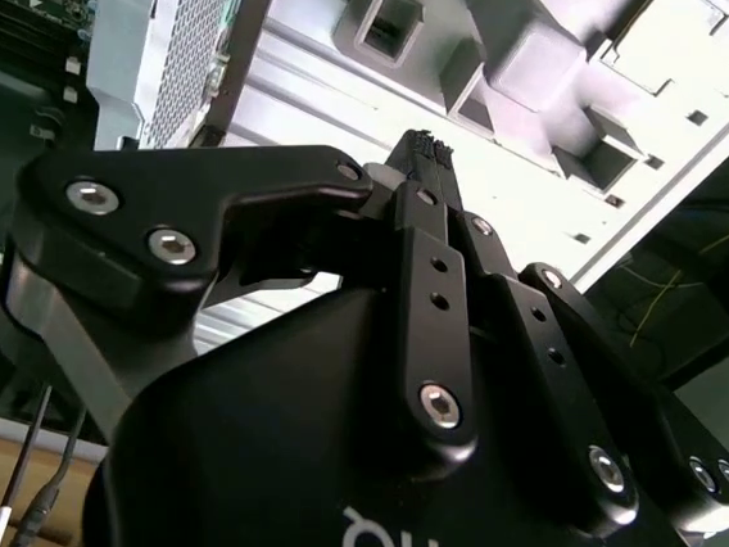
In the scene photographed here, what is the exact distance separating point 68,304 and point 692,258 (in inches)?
64.15

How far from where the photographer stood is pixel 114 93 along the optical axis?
0.573 feet

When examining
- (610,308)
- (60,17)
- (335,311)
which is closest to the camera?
(335,311)

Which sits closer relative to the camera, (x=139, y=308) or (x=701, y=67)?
(x=139, y=308)

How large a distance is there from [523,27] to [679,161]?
253 mm

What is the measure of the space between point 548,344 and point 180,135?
0.246 m

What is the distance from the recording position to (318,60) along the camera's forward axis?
1.079ft

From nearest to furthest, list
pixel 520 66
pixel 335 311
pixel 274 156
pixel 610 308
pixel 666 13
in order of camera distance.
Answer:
pixel 335 311 < pixel 274 156 < pixel 520 66 < pixel 666 13 < pixel 610 308

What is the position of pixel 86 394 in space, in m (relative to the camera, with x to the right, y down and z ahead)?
(-0.040, 0.017, 0.074)

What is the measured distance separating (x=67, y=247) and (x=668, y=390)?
11.7cm

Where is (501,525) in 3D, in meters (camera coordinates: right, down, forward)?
(0.019, 0.034, 0.069)

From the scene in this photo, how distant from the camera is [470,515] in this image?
0.225 ft

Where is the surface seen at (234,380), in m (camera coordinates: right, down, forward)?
(-0.017, 0.014, 0.068)

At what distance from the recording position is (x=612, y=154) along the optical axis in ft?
1.098

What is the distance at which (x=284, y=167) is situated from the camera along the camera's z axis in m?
0.108

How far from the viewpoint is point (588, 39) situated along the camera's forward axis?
0.304 meters

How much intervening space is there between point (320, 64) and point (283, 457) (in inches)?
12.30

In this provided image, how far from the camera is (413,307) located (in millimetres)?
86

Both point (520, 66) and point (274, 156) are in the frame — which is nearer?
point (274, 156)

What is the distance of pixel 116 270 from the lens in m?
0.070

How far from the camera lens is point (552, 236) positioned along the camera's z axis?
1.363 feet

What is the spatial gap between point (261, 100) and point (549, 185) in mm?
222

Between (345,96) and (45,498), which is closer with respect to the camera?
(345,96)
